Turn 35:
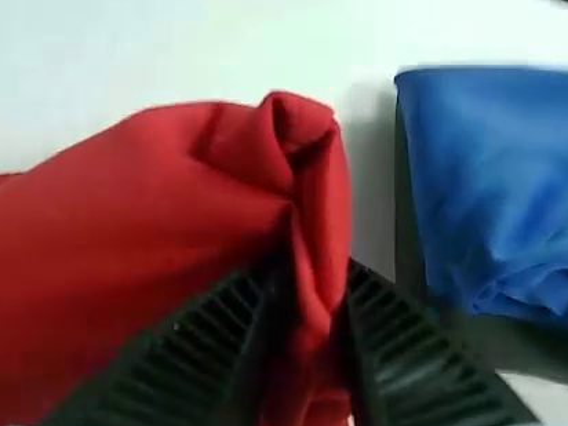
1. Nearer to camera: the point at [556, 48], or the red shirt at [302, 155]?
the red shirt at [302, 155]
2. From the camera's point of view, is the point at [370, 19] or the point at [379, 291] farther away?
the point at [370, 19]
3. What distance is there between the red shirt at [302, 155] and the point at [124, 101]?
about 151 mm
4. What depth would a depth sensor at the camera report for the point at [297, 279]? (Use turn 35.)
about 128 mm
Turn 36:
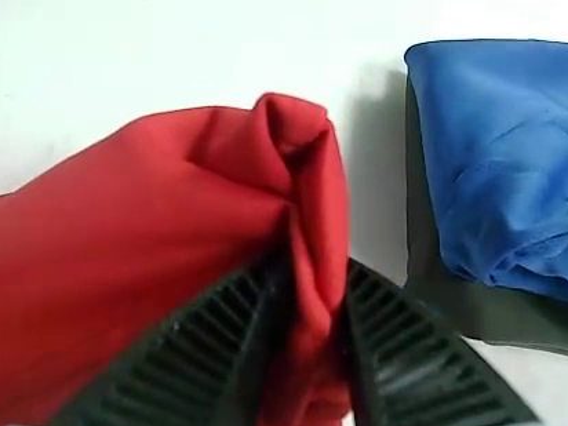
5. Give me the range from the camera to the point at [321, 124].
about 136 mm
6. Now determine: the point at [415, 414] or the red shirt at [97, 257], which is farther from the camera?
the red shirt at [97, 257]
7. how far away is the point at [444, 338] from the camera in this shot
about 103 mm
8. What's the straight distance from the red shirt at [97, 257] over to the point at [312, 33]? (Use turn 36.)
about 186 mm
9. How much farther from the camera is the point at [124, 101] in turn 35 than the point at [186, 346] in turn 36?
163 mm
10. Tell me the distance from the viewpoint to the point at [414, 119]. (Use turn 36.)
about 248 mm
